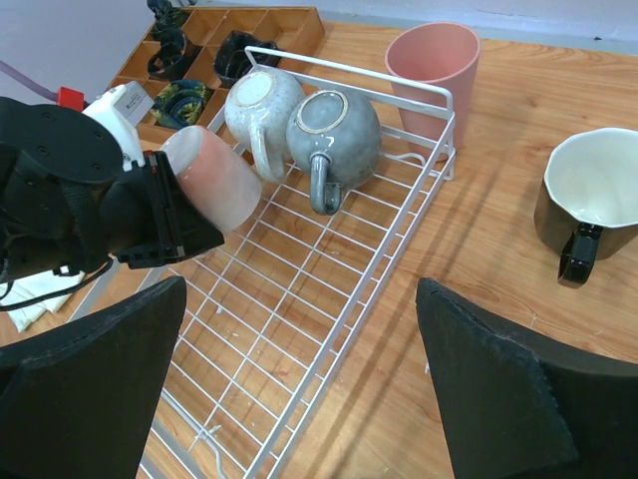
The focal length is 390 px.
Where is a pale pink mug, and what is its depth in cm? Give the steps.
Position in the image: (215, 179)
Endpoints: (171, 135), (251, 215)
Apparent size = √((251 − 171)² + (215 − 135)²) = 113 px
True size ≈ 11.5 cm
Distance = focal length × true size / apparent size = 390 × 11.5 / 113 = 39.7 cm
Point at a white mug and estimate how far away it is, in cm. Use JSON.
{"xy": [262, 100], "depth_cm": 41.1}
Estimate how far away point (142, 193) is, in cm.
31.9
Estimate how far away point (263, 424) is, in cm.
40.2
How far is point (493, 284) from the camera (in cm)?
38.3
